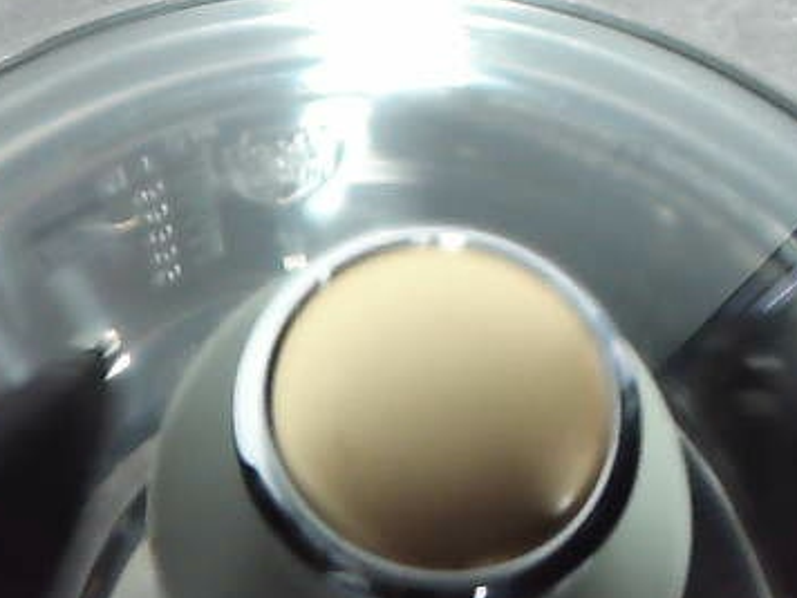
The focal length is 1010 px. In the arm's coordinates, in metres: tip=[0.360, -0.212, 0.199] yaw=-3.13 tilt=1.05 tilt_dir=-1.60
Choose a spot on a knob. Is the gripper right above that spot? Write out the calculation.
Knob: at (439, 406)
Where the gripper would land: (424, 407)
Offset right in the image ≈ 0.000 m
Offset up in the image ≈ -0.007 m
Image right, in the arm's axes = (cos(yaw), sin(yaw)) = (cos(-3.13), sin(-3.13)) = (-1.000, -0.012)
Image up, in the arm's axes = (-sin(yaw), cos(yaw)) = (0.012, -1.000)
Move = offset right · image right + offset up · image up = 0.000 · (-1.000, -0.012) + (-0.007) · (0.012, -1.000) = (0.000, 0.007) m
Goal = tip + move = (0.360, -0.212) + (0.000, 0.007) = (0.360, -0.205) m
Length of the move = √(0.000² + 0.007²) = 0.007 m
Lined up (within 0.02 m)? 0.007 < 0.02, so yes
